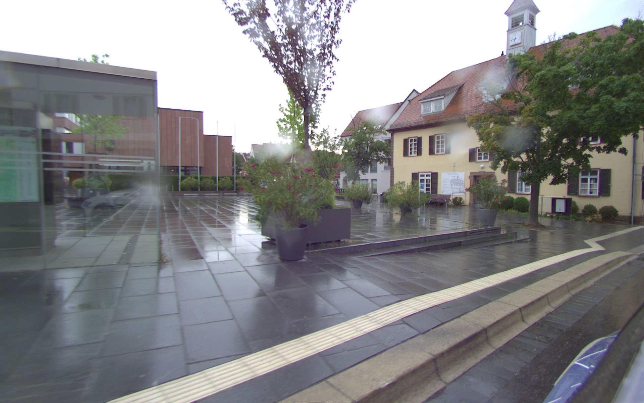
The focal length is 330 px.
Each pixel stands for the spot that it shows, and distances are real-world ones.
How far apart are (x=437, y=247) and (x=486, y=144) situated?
8.99 metres

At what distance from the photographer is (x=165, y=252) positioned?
6.09 m

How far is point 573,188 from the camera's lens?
2002cm

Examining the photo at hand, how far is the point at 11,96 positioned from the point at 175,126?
124 ft

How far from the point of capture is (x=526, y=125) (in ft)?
39.7

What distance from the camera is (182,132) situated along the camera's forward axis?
40826 mm

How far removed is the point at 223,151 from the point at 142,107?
3968cm

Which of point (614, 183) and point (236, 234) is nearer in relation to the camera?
point (236, 234)

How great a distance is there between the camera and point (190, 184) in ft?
120

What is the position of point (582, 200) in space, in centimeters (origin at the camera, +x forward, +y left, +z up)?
(1974, -1572, -15)

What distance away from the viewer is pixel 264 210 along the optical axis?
19.3 ft

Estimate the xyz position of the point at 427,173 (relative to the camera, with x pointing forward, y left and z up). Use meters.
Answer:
(28.33, -9.35, 1.94)

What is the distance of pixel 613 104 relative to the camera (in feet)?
34.3

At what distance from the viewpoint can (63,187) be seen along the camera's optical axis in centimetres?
645

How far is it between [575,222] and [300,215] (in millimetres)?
16723

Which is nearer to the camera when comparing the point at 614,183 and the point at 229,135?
the point at 614,183

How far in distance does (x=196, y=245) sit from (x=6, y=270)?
282cm

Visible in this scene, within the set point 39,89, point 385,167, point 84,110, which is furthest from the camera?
point 385,167

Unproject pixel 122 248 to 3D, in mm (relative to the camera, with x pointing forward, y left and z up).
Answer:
(6425, 3767, -931)

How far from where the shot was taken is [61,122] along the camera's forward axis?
5180 centimetres

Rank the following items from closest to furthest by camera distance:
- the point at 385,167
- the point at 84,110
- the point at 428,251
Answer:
the point at 84,110, the point at 428,251, the point at 385,167

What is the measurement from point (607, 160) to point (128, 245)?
23.7m

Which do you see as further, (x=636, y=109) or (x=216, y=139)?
(x=216, y=139)
